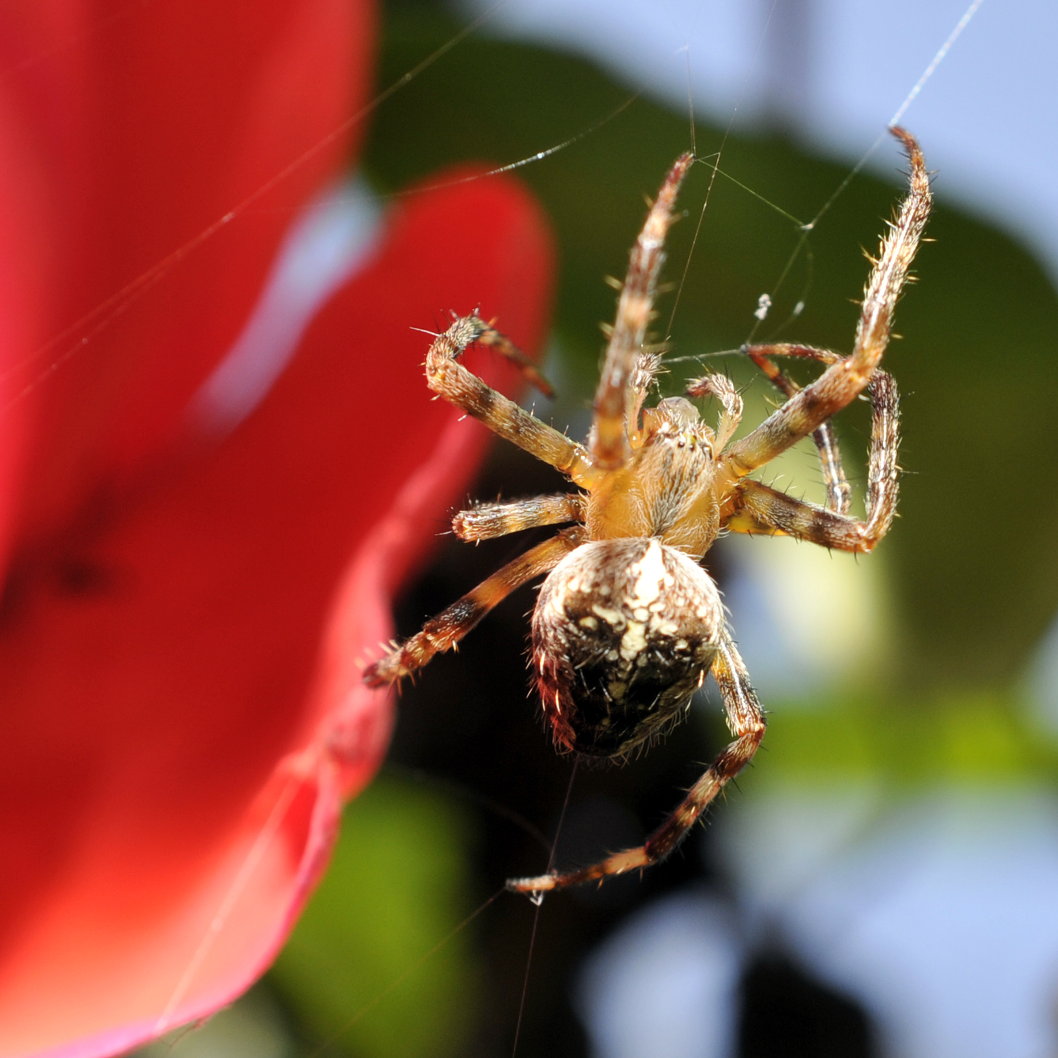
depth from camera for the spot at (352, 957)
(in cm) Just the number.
7

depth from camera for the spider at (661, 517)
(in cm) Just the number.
7

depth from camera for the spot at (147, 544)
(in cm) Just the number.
5

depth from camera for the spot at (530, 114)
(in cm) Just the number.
6

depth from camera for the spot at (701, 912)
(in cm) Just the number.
7

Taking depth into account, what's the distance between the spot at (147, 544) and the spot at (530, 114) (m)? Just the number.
0.02

